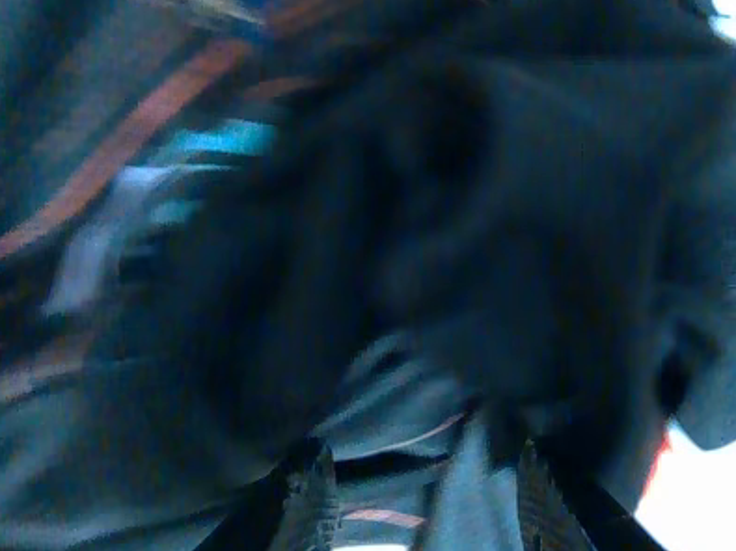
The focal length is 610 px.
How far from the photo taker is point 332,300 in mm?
108

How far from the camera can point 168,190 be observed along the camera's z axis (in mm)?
110

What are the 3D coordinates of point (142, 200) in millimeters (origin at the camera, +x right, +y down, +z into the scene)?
(-40, -13, 111)

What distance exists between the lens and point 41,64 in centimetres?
10.5

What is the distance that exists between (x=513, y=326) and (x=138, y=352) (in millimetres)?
69

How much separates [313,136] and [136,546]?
0.283 feet

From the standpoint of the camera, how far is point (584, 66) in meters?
0.100

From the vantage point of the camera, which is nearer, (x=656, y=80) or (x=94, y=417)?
(x=656, y=80)

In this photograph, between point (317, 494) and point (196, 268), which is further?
point (196, 268)

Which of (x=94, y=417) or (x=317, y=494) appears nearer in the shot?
(x=317, y=494)

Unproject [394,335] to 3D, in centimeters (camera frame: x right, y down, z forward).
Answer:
(0.5, 1.1, 10.7)

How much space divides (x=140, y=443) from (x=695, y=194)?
0.109 meters

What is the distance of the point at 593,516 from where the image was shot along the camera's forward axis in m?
0.067

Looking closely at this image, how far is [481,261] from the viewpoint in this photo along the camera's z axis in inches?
4.07

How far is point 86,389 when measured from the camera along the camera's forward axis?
0.118 metres

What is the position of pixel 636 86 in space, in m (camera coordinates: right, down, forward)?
(0.046, -0.032, 0.098)

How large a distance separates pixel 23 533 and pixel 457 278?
96 millimetres

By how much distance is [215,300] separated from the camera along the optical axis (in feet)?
0.369

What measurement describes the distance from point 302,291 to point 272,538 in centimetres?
4.9

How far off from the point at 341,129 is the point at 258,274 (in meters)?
0.030

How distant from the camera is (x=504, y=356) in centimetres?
10.6
